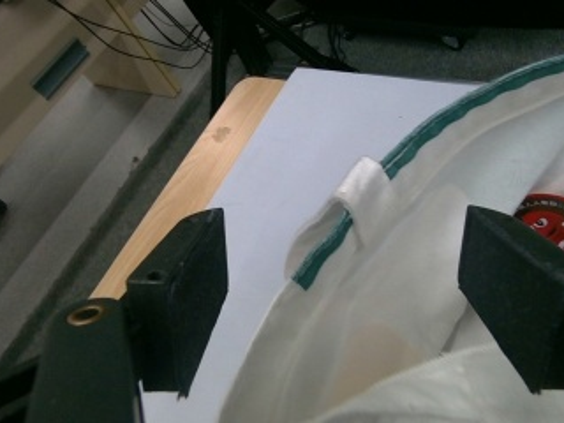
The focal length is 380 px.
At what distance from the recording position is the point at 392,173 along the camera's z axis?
0.497 ft

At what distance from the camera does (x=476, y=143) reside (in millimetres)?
185

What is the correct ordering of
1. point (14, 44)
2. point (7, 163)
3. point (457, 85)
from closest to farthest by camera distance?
point (457, 85) → point (14, 44) → point (7, 163)

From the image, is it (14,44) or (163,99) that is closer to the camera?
(14,44)

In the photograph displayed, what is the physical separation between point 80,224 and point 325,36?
114.5cm

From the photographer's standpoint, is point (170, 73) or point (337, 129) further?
point (170, 73)

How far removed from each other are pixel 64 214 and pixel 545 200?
158.6cm

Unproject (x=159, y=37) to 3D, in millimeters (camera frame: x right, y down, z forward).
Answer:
(-489, -698, 1564)

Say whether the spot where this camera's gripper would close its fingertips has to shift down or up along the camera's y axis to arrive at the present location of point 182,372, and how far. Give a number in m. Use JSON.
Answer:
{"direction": "down", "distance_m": 0.024}

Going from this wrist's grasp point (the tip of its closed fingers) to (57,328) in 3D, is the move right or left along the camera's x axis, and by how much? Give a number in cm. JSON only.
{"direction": "left", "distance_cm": 5.3}

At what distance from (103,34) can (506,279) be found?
149.2cm

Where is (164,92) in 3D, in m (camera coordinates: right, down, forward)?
(-0.477, -0.488, 1.598)

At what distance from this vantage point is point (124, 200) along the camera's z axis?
1.404m

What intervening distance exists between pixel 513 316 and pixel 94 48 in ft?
4.900

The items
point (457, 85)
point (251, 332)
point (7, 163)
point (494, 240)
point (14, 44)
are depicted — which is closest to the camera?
point (494, 240)

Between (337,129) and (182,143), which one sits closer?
(337,129)

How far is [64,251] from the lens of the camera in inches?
54.30

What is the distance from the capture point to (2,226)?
1561mm

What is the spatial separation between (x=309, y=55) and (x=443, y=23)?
44.1 cm

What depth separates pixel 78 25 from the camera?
1.231 m

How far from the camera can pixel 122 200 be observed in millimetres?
1406

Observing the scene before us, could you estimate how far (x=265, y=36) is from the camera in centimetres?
147.6

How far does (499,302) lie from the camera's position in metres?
0.083

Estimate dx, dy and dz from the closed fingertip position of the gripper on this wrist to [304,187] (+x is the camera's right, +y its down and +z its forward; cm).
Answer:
(0.6, -3.1, 27.2)

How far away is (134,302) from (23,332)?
4.870ft

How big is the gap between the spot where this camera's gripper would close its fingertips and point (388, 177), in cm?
5.0

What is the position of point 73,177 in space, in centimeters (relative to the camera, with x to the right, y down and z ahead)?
(-82.5, -13.6, 156.3)
